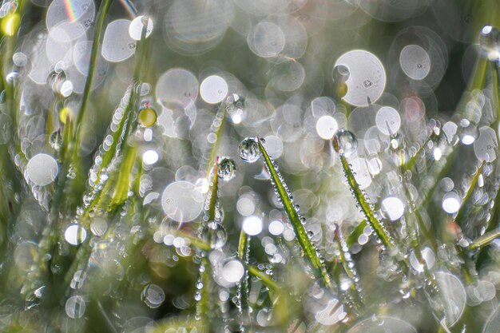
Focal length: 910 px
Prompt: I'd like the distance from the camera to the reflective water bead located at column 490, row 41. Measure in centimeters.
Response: That's 9.6 cm.

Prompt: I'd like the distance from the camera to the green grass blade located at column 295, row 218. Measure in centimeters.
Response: That's 7.9 cm.

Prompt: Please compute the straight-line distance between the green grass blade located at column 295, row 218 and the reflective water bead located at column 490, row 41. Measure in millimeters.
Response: It's about 33 mm.

